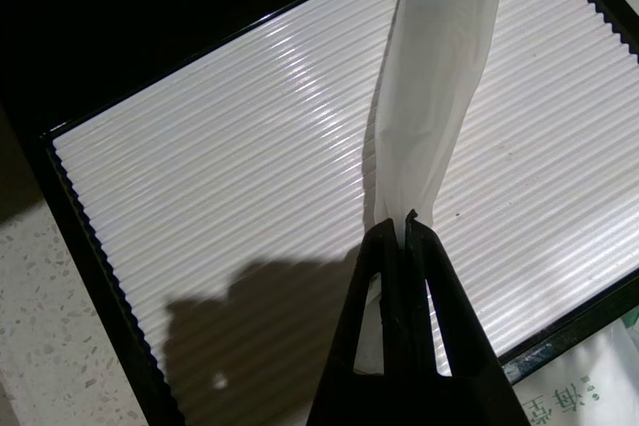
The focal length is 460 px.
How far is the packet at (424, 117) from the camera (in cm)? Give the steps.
True size ≈ 3.1 cm
Endpoints: (377, 106), (460, 126)
Size in pixels = sqrt((460 - 377)^2 + (126 - 106)^2) = 85 px
Distance from the camera = focal length * true size / size in pixels = 460 * 3.1 / 85 = 16.8 cm
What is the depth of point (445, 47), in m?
0.160
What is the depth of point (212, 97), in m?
0.181
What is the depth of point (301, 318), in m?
0.152
